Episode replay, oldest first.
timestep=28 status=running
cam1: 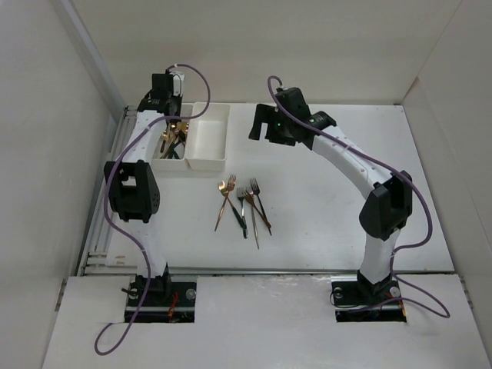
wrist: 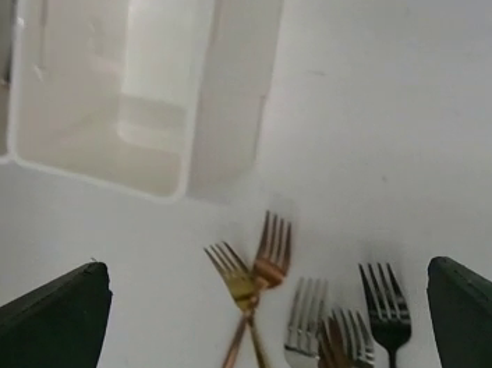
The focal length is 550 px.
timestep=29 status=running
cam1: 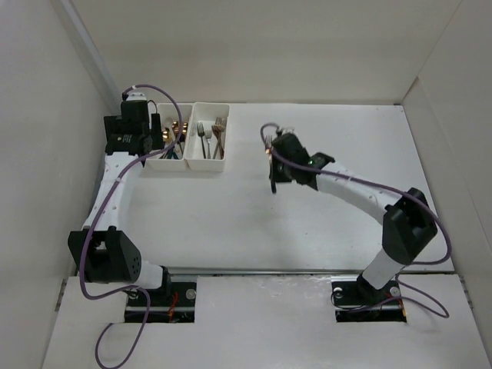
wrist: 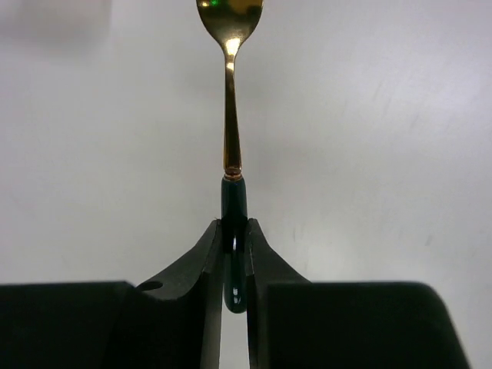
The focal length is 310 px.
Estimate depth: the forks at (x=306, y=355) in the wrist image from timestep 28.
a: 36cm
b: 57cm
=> a
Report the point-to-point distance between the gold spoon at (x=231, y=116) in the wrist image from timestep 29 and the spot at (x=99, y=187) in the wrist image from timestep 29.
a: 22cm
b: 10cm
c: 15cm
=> a
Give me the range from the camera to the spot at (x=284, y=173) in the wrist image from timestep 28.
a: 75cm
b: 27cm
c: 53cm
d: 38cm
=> d
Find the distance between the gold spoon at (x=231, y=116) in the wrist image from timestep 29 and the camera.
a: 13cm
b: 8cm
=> a
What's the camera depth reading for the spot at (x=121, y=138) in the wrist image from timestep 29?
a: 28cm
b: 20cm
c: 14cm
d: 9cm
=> a
